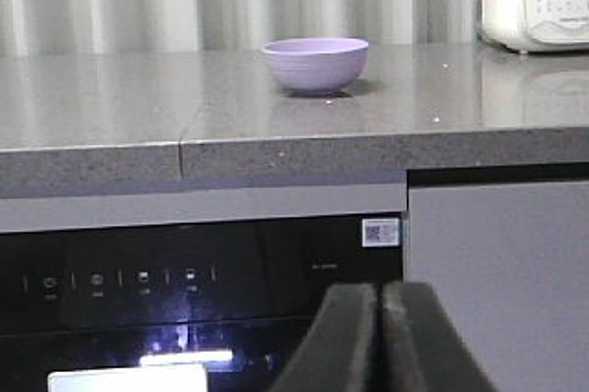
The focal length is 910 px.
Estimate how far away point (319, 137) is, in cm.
90.9
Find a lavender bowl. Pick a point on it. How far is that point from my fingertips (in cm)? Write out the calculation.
Where the fingertips would meet: at (383, 349), depth: about 12.0 cm
Lavender bowl: at (311, 67), depth: about 106.7 cm
Forward = object depth - fingertip depth = 106.7 - 12.0 = 94.7 cm
Right of the fingertips: about -8.3 cm
Down from the fingertips: about -9.3 cm
Total distance = sqrt(forward^2 + right^2 + down^2) = sqrt(94.7^2 + (-8.3)^2 + (-9.3)^2) = 95.5 cm
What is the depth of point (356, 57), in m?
1.091
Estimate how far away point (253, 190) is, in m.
0.925
